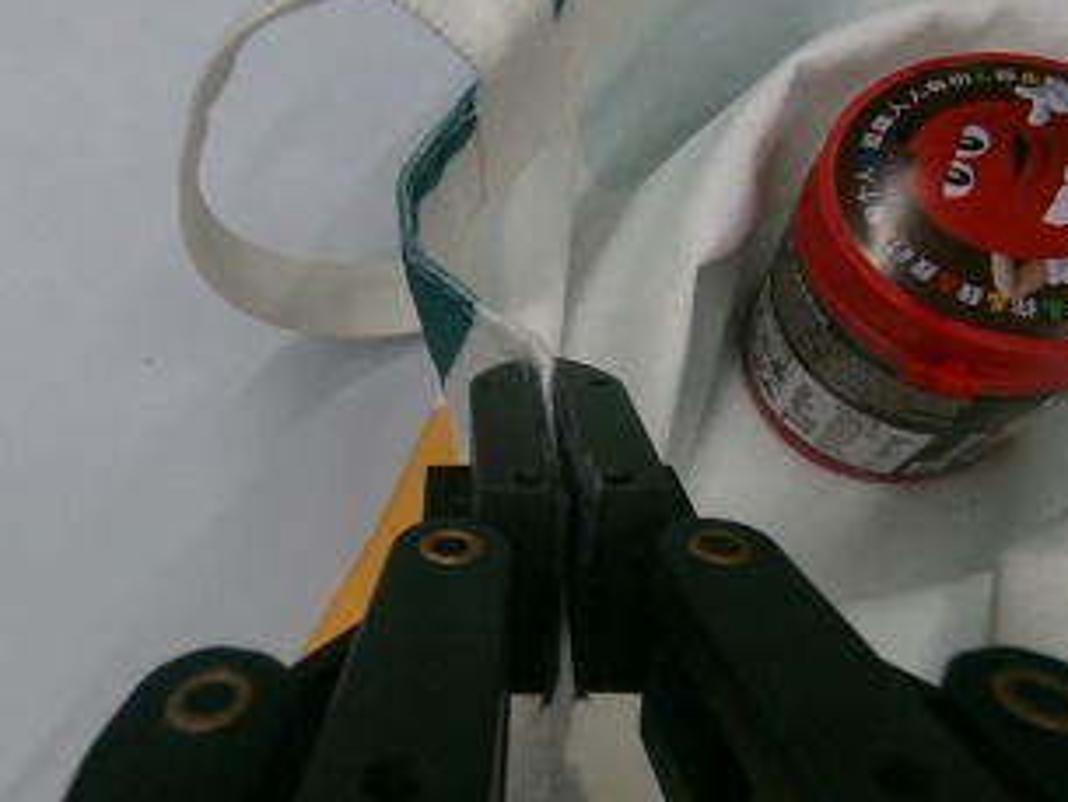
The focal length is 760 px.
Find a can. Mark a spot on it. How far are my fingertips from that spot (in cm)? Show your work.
Where the fingertips would meet: at (527, 432), depth ≈ 11.4 cm
Can: at (989, 260), depth ≈ 12.5 cm
Forward = object depth - fingertip depth = 12.5 - 11.4 = 1.1 cm
Right of the fingertips ≈ 7.7 cm
Down from the fingertips ≈ -2.7 cm
Total distance = √(forward² + right² + down²) = √(1.1² + 7.7² + (-2.7)²) = 8.2 cm
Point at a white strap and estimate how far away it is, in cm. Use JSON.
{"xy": [481, 1], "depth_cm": 9.8}
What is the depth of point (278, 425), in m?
0.213
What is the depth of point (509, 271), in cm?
14.7
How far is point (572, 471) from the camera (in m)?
0.087
